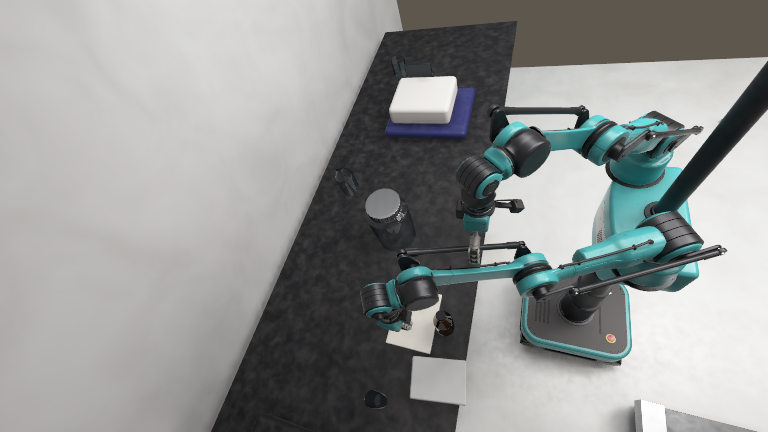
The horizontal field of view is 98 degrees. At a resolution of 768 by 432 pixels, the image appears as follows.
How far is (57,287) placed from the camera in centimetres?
96.1

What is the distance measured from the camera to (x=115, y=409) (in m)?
1.148

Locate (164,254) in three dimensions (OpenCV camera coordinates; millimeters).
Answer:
(-819, 144, 1252)

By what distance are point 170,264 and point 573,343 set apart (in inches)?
80.13

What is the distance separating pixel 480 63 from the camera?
2.257 meters

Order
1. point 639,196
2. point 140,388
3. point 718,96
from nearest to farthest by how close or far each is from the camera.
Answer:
1. point 639,196
2. point 140,388
3. point 718,96

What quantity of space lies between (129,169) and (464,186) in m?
1.102

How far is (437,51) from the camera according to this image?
2.442 metres

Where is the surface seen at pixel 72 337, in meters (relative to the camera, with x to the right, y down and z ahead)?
(-0.937, 0.365, 1.008)

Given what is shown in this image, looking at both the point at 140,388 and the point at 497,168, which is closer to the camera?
the point at 497,168

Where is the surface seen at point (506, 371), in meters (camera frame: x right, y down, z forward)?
(0.765, 0.971, 2.093)

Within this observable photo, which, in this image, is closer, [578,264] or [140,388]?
[578,264]

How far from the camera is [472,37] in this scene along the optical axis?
2423mm

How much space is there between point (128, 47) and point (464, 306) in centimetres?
154.3

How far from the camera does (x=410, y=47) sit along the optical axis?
8.366 ft

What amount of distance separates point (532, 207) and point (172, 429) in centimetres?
255.3

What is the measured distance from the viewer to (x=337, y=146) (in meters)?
2.192

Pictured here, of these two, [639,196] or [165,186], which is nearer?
[639,196]

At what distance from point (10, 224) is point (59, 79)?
0.404 metres

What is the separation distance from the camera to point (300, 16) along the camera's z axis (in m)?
1.831

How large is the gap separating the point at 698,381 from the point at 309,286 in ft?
7.157

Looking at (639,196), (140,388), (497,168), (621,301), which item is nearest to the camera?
(497,168)

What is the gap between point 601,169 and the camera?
2633 millimetres
